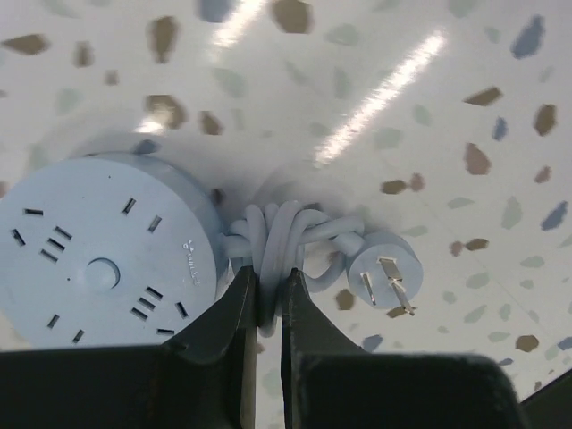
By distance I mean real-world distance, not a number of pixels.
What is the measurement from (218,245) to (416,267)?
0.309 feet

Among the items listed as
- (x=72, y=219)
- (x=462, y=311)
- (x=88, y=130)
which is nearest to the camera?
(x=72, y=219)

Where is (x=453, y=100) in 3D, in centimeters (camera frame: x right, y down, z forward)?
(8.0, -5.8, 17.2)

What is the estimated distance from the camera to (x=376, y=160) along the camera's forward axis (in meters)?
0.181

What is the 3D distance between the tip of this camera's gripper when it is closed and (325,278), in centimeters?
5.4

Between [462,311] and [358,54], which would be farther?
[462,311]

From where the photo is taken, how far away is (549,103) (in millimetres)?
176

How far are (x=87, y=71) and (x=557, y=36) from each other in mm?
218

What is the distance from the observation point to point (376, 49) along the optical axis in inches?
6.29

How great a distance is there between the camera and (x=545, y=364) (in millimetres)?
252

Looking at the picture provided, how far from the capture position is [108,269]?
0.143 metres

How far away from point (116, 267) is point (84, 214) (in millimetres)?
25

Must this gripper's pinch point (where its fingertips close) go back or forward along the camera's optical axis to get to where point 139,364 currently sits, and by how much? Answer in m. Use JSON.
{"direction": "back", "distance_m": 0.111}

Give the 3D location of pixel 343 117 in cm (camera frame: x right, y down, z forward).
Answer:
(2.5, -4.9, 17.1)

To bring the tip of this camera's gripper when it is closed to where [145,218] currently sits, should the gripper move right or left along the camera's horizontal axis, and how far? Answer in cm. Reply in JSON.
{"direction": "left", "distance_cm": 5.1}

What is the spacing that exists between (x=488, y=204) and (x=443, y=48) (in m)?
0.089

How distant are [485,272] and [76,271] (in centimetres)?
22.3

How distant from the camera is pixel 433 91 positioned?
0.169 metres

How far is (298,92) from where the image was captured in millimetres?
164

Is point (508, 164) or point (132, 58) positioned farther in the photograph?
point (508, 164)

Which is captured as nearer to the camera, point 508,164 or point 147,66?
point 147,66

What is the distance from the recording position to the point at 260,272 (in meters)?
0.133

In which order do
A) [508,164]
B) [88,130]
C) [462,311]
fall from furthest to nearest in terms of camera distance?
[462,311] > [508,164] > [88,130]

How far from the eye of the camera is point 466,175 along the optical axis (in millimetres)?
188

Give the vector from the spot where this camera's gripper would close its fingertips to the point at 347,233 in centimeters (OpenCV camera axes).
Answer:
(3.5, -1.7, 1.9)

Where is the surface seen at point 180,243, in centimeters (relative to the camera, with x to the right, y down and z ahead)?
(-4.6, 1.1, 14.4)
